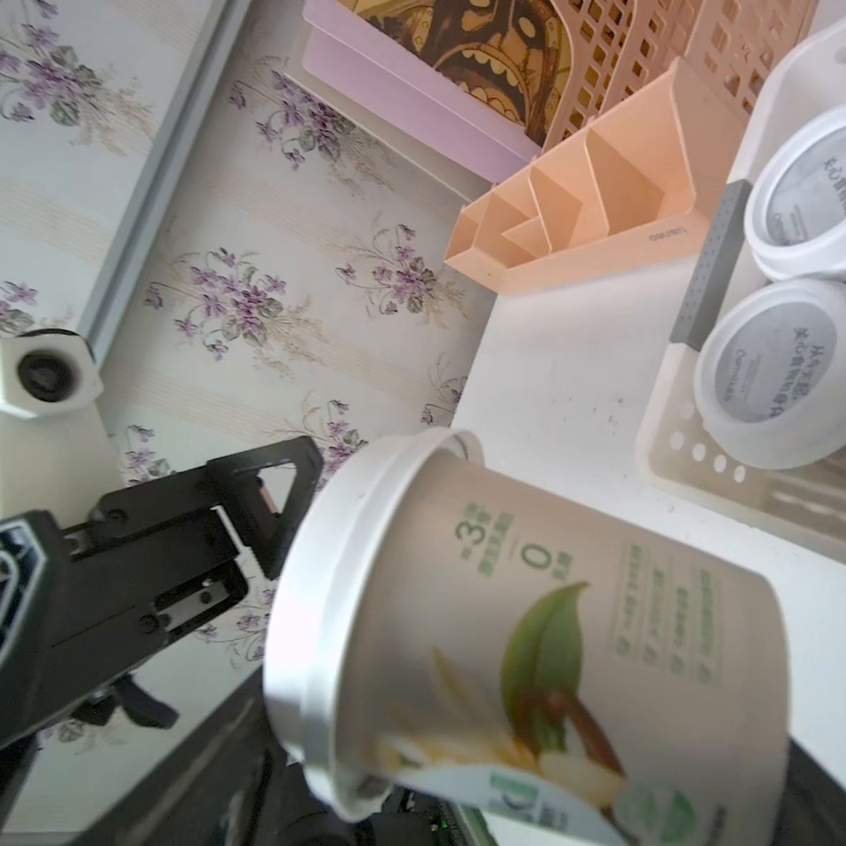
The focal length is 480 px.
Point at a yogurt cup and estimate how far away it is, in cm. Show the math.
Pixel: (515, 656)
Opposite edges: (274, 613), (786, 660)
Span in the image = √((786 − 274)² + (660 − 613)²) = 514 px
Real span ≈ 7.8 cm
Distance from the camera = focal length × real span / span in the image = 480 × 7.8 / 514 = 7.3 cm
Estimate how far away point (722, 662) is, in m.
0.068
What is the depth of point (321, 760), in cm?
6.9
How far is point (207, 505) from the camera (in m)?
0.223
